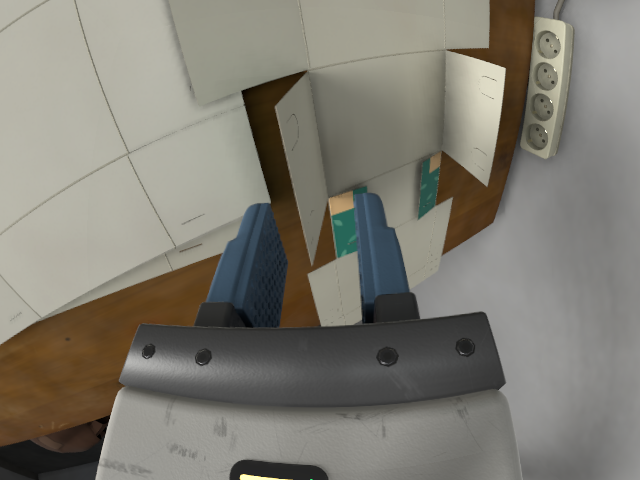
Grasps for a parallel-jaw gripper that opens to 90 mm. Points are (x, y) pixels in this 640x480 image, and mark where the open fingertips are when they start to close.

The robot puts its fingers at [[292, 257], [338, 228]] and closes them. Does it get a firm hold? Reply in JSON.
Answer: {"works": false, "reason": "slips"}

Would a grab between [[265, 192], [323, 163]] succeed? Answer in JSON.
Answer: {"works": true}

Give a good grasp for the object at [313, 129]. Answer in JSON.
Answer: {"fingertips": [[256, 184], [326, 155]]}

